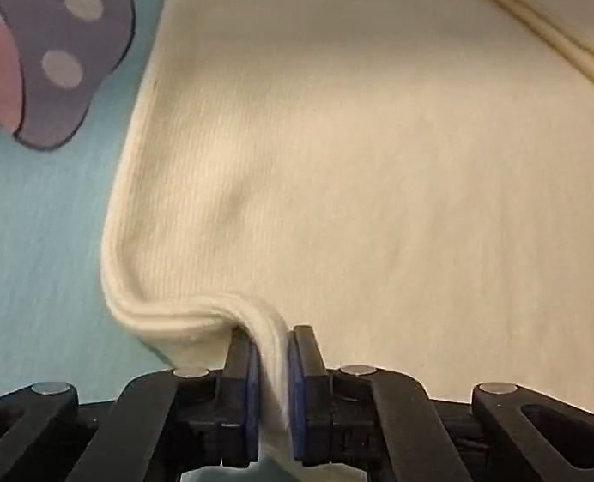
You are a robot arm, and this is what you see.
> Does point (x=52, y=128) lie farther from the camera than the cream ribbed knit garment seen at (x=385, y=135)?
No.
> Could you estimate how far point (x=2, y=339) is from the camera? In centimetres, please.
17.2 cm.
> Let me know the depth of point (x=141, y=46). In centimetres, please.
23.9 cm.
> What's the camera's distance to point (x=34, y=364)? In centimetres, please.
17.5 cm.
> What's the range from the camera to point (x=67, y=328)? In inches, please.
7.3 in.
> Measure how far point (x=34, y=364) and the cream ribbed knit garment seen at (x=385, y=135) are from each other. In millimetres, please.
185 mm.
